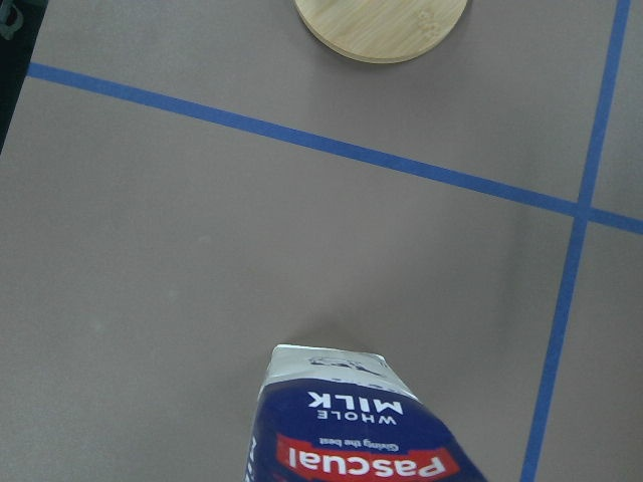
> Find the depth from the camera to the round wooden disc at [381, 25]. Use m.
Relative to the camera, the round wooden disc at [381, 25] sits at a depth of 0.325 m.
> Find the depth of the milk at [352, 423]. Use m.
Relative to the camera, the milk at [352, 423] sits at a depth of 0.171 m.
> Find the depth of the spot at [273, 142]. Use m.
Relative to the camera, the spot at [273, 142] sits at a depth of 0.323 m.
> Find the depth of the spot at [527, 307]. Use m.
Relative to the camera, the spot at [527, 307] sits at a depth of 0.324 m.
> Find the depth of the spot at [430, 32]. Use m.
Relative to the camera, the spot at [430, 32] sits at a depth of 0.326 m.
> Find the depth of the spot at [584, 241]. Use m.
Relative to the camera, the spot at [584, 241] sits at a depth of 0.329 m.
